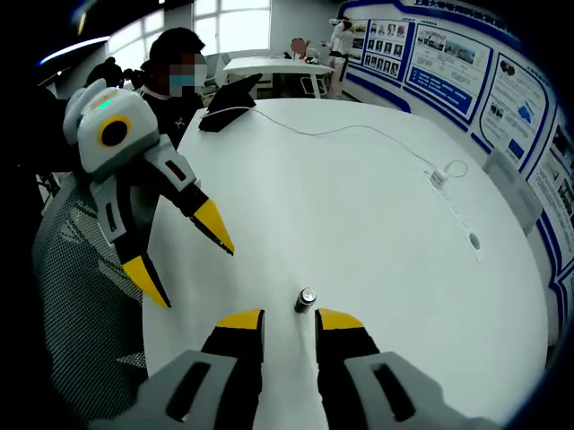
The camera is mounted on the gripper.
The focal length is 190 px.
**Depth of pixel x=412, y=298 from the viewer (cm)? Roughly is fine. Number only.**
20

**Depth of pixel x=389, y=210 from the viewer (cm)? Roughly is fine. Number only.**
29

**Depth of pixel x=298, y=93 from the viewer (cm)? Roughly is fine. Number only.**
208

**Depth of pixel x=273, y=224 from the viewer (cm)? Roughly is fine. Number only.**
26

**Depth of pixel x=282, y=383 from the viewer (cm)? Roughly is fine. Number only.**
14

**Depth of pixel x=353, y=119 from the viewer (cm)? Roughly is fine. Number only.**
52

